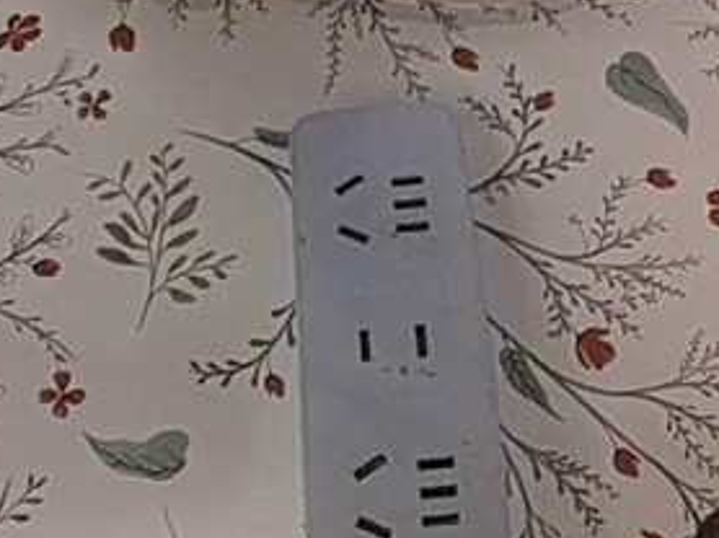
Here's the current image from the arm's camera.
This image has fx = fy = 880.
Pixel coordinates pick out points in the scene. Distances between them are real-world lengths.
Prompt: Give an estimate of the distance between point (340, 516) and point (3, 322).
Response: 11.4 cm

Prompt: Give an estimate of the distance between point (332, 495) and point (678, 415).
Response: 9.3 cm

Prompt: Give an estimate of the distance between point (337, 290) and point (645, 270).
Response: 8.7 cm

Prompt: Out of point (678, 415) and point (340, 516), which is closer in?
Response: point (340, 516)

